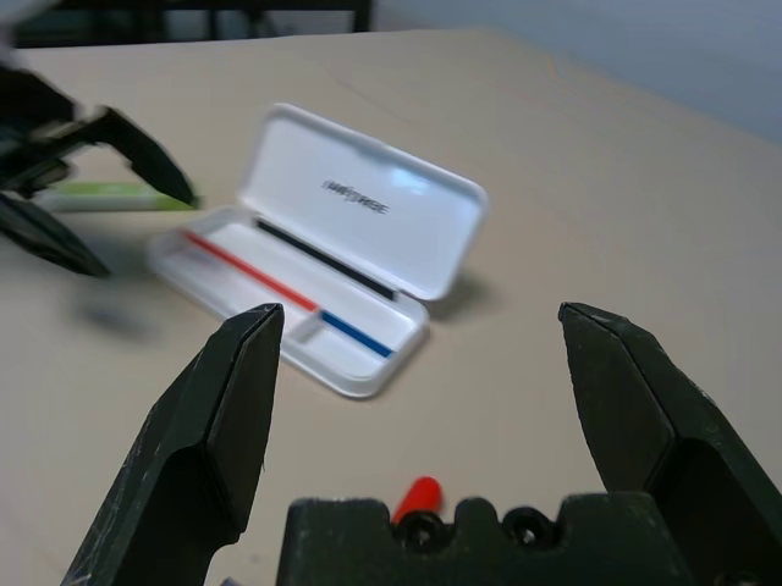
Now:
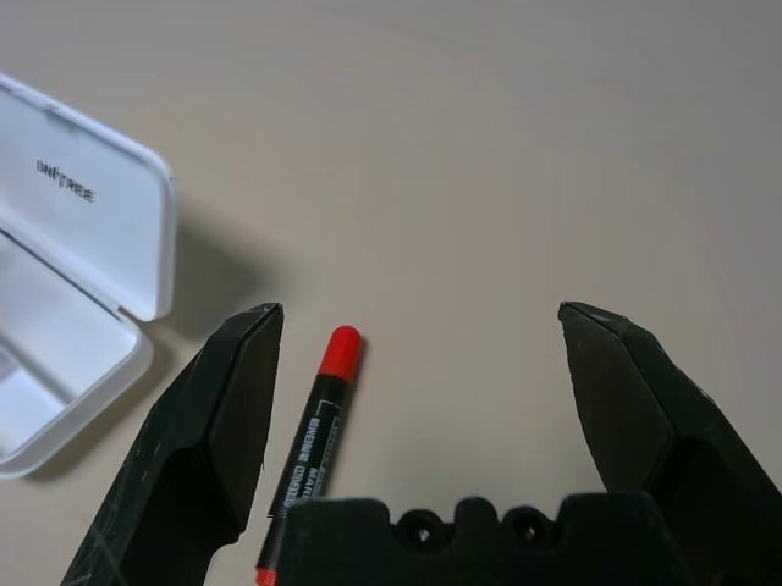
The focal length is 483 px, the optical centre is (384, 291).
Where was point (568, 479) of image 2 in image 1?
out of view
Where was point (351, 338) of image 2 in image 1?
[427, 489]
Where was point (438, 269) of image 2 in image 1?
[529, 446]
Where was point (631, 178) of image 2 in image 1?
[746, 422]
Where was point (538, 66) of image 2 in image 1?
[662, 276]
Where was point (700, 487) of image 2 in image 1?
on the gripper
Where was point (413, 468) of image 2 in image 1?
out of view
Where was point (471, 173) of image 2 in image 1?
hidden
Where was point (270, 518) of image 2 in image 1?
out of view
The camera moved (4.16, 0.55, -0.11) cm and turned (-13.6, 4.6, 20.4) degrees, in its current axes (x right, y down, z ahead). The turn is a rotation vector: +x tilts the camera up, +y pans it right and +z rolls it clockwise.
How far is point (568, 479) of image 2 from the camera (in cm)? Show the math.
Same point in image 1: out of view, so can't triangulate
Depth: about 21.4 cm
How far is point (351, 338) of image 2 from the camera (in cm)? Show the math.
Same point in image 1: (427, 489)
Lens distortion: small
Without the rotation = (427, 489) rotated by (13.6, -4.6, -20.4) degrees = (430, 348)
Shift in x = 430 - 351 = 79 px
Pixels from centre = 430 - 384 = 46 px
Depth = (focal length * move right - pixels from centre * move ahead) / shift = (483 * 4.16 - 46 * (-0.11)) / 79 = (2009.28 - (-5.06)) / 79 = 2014.34 / 79 = 25.5 cm
